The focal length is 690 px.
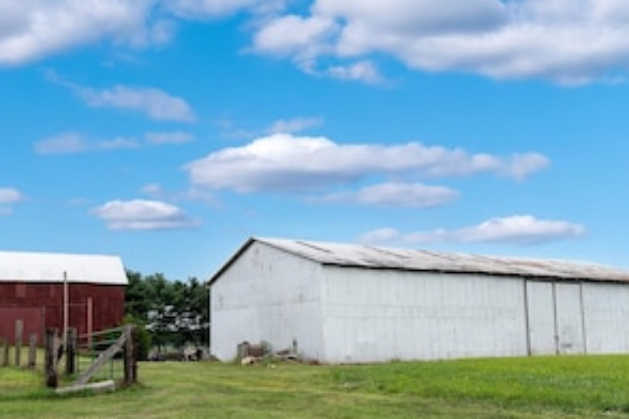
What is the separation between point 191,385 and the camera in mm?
15485

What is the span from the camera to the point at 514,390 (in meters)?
13.0

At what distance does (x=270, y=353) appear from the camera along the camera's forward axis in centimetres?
2697

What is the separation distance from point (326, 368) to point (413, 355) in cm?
703

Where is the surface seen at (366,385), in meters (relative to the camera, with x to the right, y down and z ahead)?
(1.17, 4.06, 15.56)

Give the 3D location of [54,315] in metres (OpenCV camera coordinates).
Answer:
(-14.50, 5.87, 36.38)

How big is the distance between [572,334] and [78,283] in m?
25.8

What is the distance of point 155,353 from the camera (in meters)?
40.5

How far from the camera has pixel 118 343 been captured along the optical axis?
48.7 feet

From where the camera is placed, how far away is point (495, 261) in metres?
35.6

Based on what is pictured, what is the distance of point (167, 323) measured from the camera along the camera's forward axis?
1937 inches

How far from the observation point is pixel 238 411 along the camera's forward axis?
10.6 meters

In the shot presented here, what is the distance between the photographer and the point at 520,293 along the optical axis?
104 feet

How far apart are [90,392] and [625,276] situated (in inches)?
1222

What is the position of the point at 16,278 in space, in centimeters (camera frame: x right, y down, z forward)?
(-1655, 381, 3615)
